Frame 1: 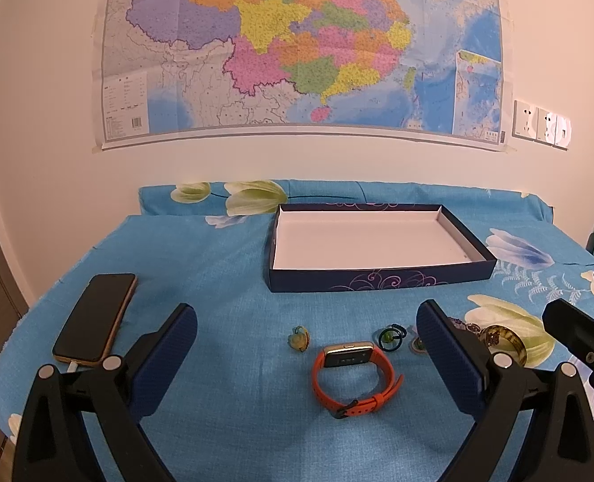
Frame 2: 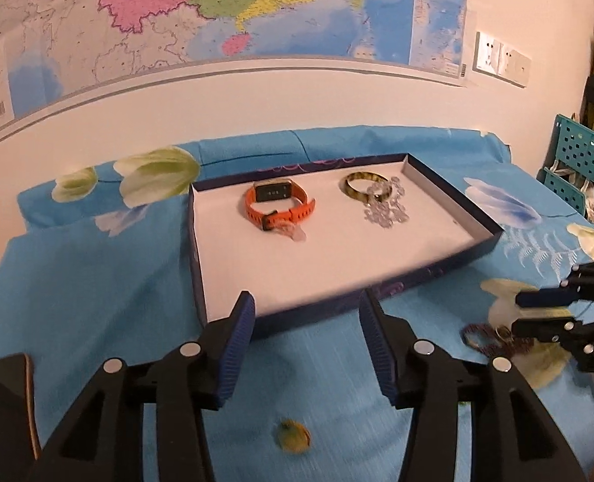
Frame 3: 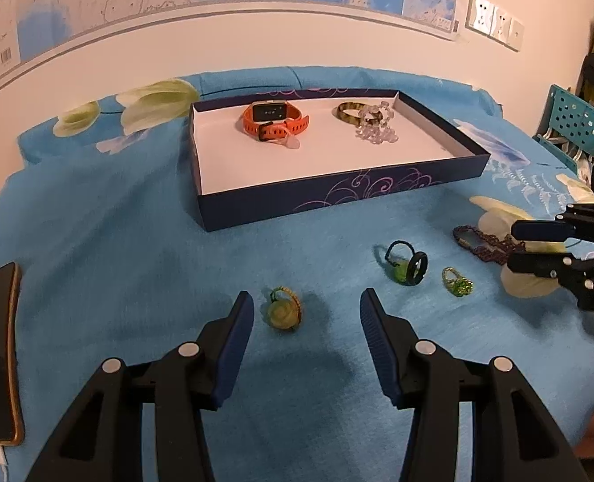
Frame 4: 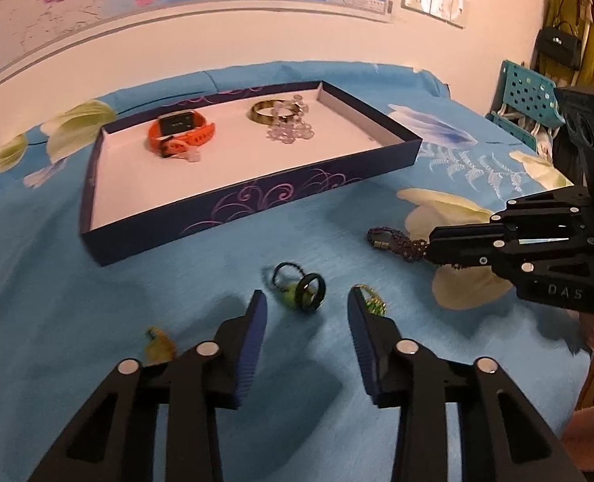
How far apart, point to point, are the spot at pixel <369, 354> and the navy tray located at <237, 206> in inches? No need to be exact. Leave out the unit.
5
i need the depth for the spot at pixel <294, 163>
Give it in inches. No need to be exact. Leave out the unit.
9
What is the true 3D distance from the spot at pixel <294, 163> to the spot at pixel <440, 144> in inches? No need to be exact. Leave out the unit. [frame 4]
8
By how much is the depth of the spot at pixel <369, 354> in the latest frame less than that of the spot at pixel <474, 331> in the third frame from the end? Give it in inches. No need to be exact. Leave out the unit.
4
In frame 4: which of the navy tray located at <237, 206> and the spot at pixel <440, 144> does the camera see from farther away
spot at pixel <440, 144>
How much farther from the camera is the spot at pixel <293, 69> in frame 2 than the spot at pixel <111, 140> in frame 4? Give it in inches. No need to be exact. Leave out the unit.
3
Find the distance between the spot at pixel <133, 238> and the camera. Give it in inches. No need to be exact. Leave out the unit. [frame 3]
7
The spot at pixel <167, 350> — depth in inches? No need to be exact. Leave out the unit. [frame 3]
5
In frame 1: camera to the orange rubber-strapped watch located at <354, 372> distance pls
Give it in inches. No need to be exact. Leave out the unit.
8
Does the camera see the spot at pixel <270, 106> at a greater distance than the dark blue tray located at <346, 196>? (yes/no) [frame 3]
Yes
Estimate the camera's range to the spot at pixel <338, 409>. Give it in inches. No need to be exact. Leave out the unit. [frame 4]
4
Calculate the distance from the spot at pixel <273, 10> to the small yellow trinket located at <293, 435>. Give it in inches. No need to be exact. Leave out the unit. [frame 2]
17
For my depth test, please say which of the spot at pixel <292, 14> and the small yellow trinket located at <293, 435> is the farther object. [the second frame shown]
spot at pixel <292, 14>
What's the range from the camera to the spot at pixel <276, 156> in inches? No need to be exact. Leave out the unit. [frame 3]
10
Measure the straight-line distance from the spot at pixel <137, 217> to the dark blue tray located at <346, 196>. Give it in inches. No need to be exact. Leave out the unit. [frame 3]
6
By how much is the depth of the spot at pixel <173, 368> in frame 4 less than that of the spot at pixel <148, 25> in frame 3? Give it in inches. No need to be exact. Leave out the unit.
7
